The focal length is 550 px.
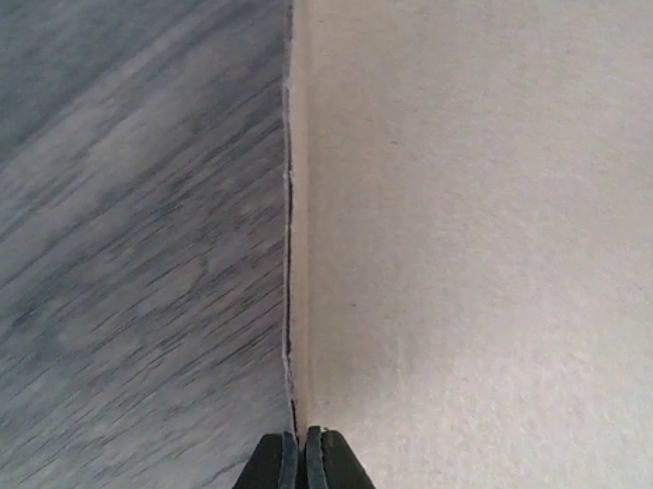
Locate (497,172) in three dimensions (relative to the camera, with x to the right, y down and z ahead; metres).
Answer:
(0.040, -0.017, 0.132)

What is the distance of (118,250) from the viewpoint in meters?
0.14

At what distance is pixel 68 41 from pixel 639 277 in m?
0.15

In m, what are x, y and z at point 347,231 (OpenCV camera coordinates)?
(0.005, -0.003, 0.135)

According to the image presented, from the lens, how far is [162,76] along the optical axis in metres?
0.14

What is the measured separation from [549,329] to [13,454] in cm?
14.7

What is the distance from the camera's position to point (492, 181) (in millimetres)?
132

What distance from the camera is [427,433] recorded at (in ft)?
0.45

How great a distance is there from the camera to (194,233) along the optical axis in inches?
5.52

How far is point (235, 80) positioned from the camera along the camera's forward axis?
137 millimetres

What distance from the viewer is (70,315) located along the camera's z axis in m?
0.14

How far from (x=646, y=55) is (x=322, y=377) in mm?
106

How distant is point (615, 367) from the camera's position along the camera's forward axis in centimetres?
13.4

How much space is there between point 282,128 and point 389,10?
0.04m

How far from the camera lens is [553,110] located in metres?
0.13

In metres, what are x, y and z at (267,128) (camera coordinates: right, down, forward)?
(-0.015, -0.029, 0.138)

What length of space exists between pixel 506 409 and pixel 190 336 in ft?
0.27

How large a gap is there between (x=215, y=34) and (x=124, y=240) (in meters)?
0.06
